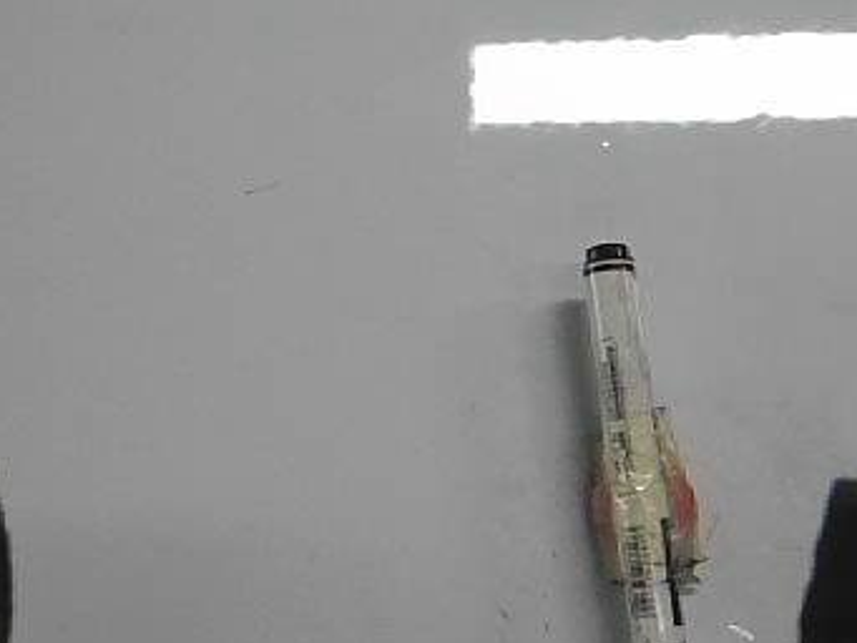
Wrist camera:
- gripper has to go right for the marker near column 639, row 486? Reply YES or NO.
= YES
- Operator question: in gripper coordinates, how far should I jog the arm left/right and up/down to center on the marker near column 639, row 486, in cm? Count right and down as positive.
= (6.5, 12.2)
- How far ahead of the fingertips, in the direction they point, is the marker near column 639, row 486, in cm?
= 19.7
